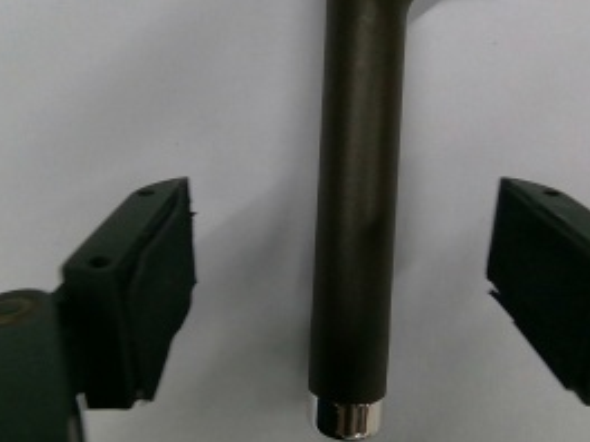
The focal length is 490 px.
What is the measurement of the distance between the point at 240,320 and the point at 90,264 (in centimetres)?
6.6

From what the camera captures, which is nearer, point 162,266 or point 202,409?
point 162,266

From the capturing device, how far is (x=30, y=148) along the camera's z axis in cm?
12.8

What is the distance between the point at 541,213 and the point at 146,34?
102 mm

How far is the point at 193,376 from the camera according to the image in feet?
0.44

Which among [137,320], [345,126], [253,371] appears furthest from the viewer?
[253,371]

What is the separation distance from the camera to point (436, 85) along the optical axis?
0.12 metres

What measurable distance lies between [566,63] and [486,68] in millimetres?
21

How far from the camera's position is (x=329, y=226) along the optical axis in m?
0.11

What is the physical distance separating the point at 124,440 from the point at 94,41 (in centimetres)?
10.9

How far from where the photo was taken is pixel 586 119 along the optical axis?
123 mm

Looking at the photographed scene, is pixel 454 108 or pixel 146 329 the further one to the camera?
pixel 454 108

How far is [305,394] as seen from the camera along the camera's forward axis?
0.14 meters

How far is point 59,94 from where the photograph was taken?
12.6cm

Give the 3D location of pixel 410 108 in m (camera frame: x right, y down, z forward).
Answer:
(0.030, -0.029, 0.124)

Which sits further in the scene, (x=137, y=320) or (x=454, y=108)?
(x=454, y=108)

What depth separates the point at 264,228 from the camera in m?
0.13

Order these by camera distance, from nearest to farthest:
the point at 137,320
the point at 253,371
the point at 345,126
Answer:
the point at 137,320
the point at 345,126
the point at 253,371

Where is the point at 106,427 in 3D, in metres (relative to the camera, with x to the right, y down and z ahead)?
(-0.053, 0.058, 0.138)

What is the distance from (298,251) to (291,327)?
21mm

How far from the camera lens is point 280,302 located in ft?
0.43

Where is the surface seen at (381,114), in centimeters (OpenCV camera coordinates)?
(2.0, -2.5, 11.1)

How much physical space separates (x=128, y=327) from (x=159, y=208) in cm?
2.3
